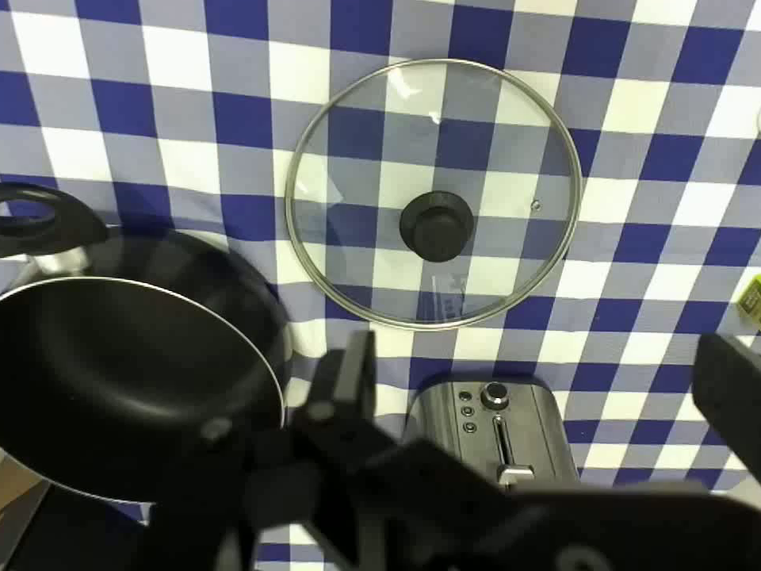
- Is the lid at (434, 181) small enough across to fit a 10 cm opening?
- No
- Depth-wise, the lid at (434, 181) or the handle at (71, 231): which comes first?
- The handle
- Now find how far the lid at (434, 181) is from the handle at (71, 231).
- ~0.264 m
